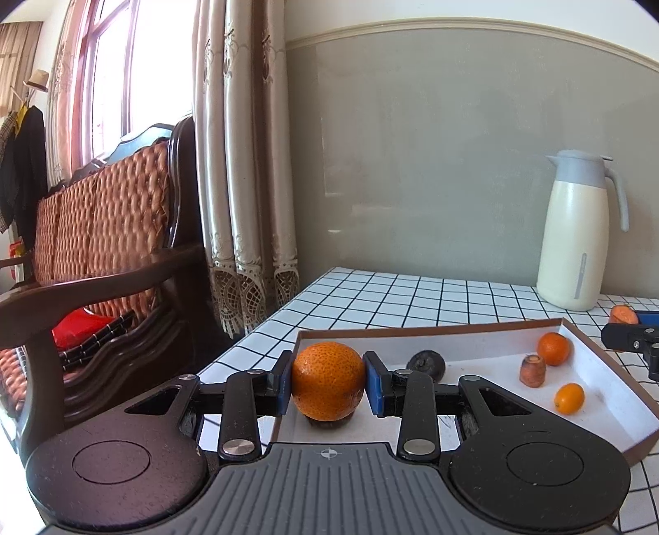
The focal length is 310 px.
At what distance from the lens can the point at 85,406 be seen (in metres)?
0.432

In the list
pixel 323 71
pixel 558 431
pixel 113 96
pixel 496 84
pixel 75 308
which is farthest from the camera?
pixel 113 96

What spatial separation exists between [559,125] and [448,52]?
0.275 m

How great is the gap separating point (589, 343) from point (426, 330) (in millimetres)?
208

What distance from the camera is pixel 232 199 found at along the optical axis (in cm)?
59.1

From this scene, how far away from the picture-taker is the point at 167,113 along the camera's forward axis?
942 millimetres

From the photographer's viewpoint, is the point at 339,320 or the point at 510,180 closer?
the point at 339,320

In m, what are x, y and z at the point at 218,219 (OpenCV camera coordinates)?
(-0.234, -0.138, 0.614)

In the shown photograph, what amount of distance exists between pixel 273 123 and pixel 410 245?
1.281ft

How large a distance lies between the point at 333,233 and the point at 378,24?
51.7 cm

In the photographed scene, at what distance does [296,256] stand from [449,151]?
410mm

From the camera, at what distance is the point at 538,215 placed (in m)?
0.510

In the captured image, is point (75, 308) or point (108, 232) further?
point (108, 232)

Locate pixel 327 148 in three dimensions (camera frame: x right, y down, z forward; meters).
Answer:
(-0.004, -0.304, 0.644)

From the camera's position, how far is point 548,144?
455 millimetres

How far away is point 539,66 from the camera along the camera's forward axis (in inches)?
15.69

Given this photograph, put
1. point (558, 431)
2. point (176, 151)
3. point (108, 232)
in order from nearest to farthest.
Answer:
point (558, 431) → point (176, 151) → point (108, 232)

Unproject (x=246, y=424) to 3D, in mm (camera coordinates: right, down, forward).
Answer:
(-21, 35, 70)

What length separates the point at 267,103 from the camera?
0.562 meters

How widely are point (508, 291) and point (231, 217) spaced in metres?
0.576

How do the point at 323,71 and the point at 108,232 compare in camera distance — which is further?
the point at 108,232

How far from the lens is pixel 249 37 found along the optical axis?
1.611 ft

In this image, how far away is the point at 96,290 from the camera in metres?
0.433
